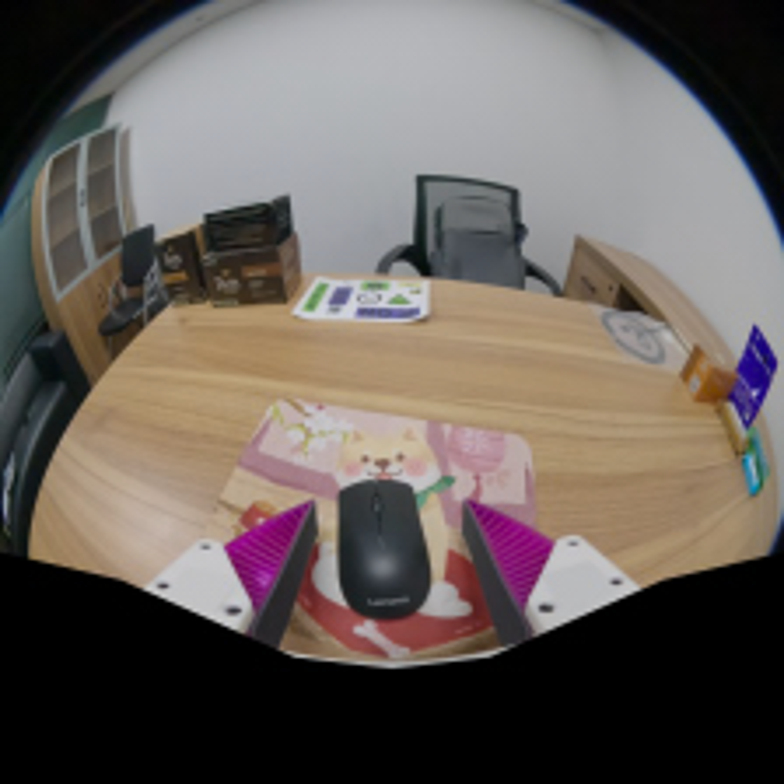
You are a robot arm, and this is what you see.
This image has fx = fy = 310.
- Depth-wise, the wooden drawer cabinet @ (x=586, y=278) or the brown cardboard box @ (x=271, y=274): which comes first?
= brown cardboard box
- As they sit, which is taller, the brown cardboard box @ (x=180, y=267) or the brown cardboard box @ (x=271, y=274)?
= brown cardboard box @ (x=180, y=267)
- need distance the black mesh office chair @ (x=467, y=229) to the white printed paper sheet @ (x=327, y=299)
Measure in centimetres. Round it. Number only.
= 73
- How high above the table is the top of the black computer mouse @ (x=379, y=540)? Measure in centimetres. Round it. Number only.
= 4
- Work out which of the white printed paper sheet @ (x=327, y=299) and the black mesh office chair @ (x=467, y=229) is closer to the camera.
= white printed paper sheet
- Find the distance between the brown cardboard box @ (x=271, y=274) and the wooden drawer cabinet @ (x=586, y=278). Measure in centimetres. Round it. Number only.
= 114
